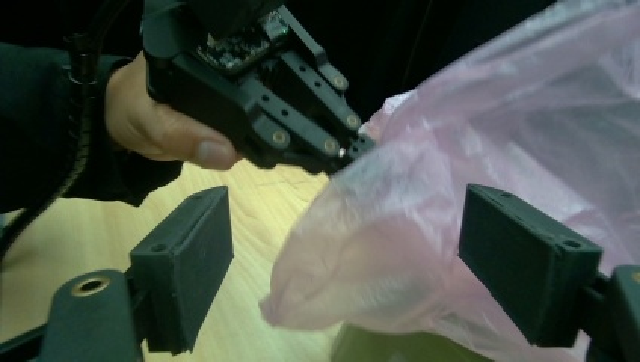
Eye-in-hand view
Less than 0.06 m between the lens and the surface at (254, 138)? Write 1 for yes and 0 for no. 0
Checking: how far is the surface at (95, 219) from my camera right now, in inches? 14.5 in
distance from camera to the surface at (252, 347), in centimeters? 30.9 cm
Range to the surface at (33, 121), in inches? 7.4 in
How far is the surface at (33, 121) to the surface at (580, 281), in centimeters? 25.5 cm
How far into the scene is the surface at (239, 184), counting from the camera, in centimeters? 49.6 cm
